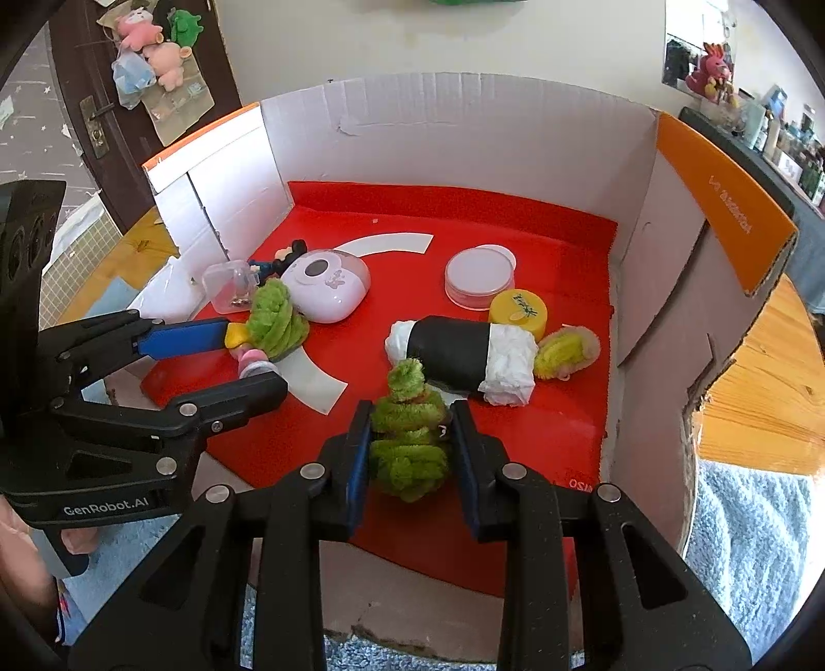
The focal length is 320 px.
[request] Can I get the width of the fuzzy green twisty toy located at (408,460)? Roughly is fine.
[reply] 22 mm
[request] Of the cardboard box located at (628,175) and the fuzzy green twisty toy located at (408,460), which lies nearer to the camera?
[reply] the fuzzy green twisty toy
